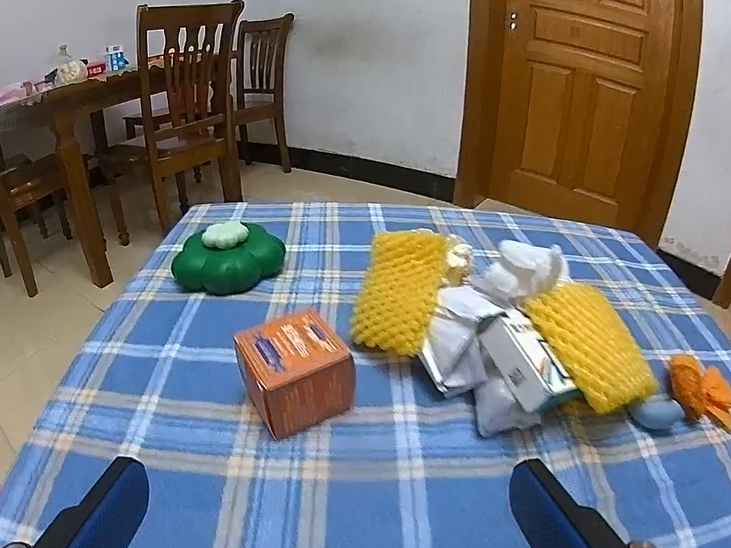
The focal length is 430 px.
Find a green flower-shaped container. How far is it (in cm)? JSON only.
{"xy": [227, 260], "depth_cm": 32.5}
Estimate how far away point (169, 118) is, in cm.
125.0
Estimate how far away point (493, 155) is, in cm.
188.1
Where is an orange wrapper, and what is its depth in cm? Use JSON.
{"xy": [699, 389], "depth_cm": 21.3}
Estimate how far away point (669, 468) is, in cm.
19.0
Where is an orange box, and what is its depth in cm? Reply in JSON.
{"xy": [296, 371], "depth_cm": 20.6}
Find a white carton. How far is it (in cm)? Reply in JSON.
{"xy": [527, 368], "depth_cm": 19.7}
